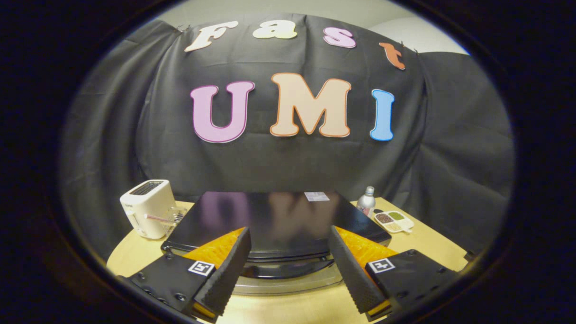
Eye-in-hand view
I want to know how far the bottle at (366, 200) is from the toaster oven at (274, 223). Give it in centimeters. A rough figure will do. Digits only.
33
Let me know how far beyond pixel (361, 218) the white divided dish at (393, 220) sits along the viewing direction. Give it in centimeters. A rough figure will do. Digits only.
22
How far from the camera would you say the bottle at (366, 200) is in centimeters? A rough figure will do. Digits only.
42
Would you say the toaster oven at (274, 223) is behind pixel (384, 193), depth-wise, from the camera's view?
no
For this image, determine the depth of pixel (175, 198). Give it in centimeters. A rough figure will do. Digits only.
64
